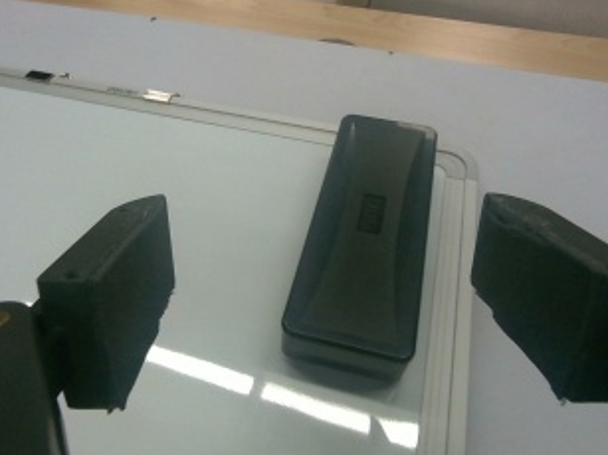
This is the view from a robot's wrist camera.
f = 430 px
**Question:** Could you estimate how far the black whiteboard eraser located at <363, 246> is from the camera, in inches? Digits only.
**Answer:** 7.3

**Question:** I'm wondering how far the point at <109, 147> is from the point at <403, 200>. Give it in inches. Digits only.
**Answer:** 7.0

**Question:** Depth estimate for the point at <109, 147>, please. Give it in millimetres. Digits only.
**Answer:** 259

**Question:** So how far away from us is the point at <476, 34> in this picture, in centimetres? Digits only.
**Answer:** 38.7

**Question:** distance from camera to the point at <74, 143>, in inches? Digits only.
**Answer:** 10.3

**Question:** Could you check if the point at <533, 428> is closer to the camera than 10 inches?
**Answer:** yes

